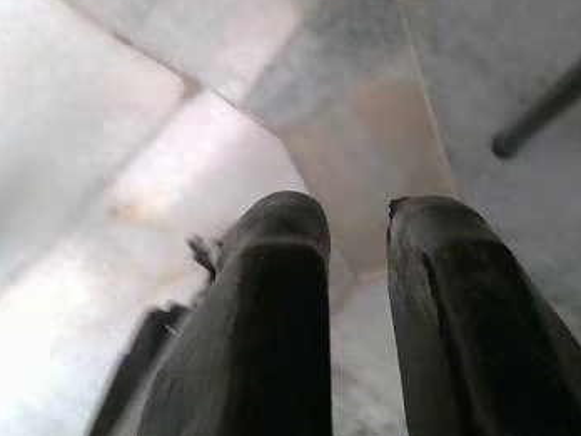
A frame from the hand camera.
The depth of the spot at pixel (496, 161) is 65.8 cm.
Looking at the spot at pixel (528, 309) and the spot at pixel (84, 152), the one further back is the spot at pixel (84, 152).
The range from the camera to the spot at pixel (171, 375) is 6.6 cm.
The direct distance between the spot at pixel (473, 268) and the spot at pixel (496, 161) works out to 62.0 cm.
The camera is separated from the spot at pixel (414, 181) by 66.3 cm.
